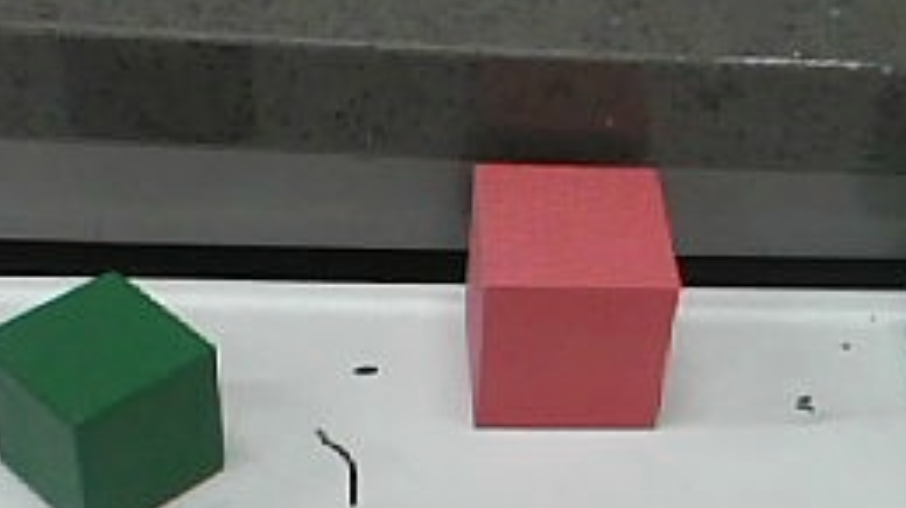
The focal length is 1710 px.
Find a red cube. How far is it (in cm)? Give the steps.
Pixel: (575, 275)
Endpoints: (573, 169), (573, 425)
Apparent size = 425 - 169 = 256 px
Physical size ≈ 8.1 cm
Depth = focal length · physical size / apparent size = 1710 · 8.1 / 256 = 54.1 cm
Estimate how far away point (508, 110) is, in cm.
54.6
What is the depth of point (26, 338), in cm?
48.3
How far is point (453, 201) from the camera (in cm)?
57.4
